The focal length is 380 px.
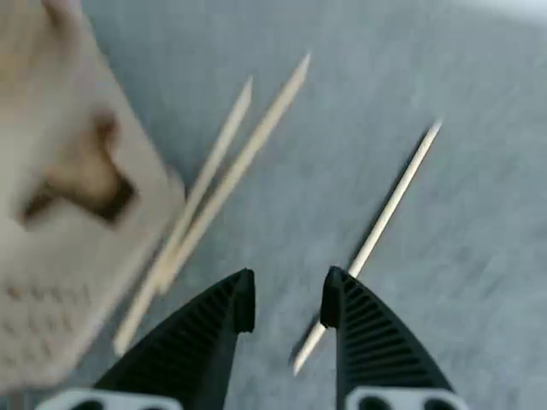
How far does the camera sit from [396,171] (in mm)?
273

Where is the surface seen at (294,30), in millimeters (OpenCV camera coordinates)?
(9, -145, 320)

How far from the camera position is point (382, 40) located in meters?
0.321

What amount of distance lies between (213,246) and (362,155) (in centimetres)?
12.3

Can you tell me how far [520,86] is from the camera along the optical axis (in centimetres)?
31.1

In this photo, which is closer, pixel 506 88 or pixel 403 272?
pixel 403 272

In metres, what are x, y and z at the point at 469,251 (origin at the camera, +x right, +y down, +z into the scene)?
(0.123, 0.030, 0.255)

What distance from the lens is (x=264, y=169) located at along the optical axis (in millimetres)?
267

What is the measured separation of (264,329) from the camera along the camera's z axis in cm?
22.9

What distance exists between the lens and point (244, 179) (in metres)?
0.263

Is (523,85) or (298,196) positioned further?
(523,85)

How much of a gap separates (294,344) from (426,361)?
0.151m

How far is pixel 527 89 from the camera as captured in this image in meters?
0.311

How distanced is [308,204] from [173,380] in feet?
0.613

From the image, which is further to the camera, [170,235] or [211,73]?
[211,73]

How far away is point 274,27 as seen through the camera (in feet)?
1.050

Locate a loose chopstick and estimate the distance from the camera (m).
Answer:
(389, 206), 0.262 m
